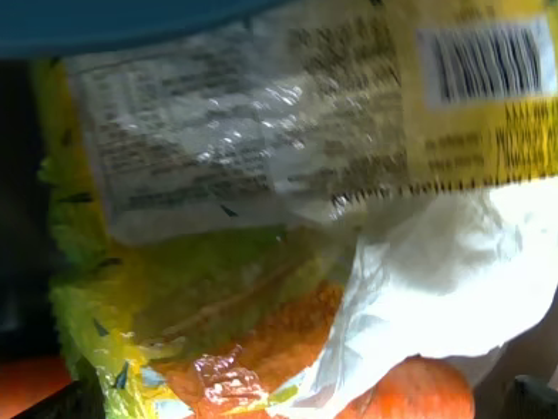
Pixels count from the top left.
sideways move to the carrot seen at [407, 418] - right: 3 cm
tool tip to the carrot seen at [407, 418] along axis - 2 cm
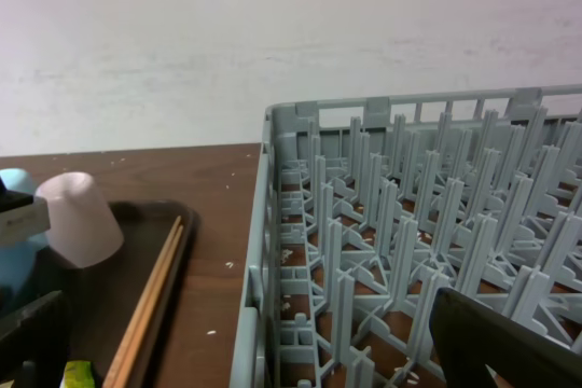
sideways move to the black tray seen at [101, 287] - left: 15 cm
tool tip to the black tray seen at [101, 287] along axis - 20 cm
